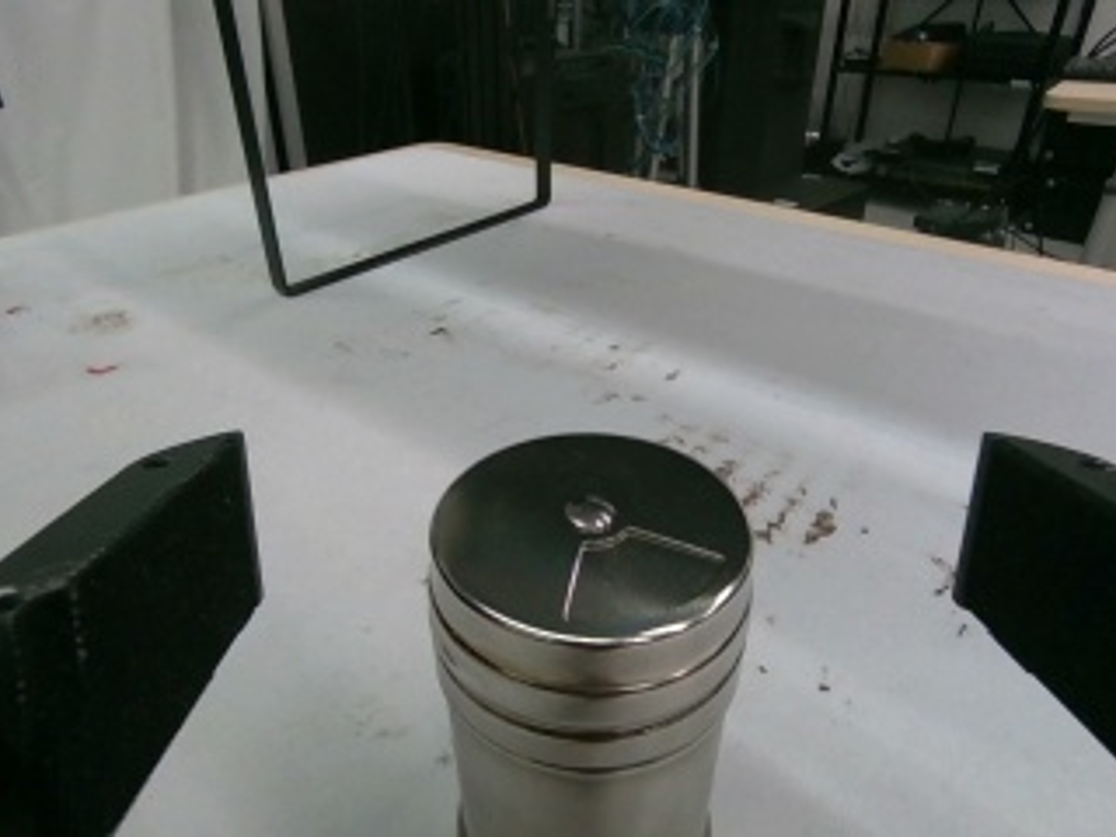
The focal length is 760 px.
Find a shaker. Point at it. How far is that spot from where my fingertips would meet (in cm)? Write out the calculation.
Where the fingertips would meet: pixel (596, 460), depth ≈ 11.2 cm
Shaker: pixel (591, 643), depth ≈ 8.0 cm
Forward = object depth − fingertip depth = 8.0 − 11.2 = -3.2 cm
Right of the fingertips ≈ -0.3 cm
Down from the fingertips ≈ 1.7 cm
Straight-line distance = √(forward² + right² + down²) = √((-3.2)² + (-0.3)² + 1.7²) = 3.6 cm
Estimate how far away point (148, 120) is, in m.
1.603
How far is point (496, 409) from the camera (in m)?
0.272
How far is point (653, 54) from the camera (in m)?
2.182
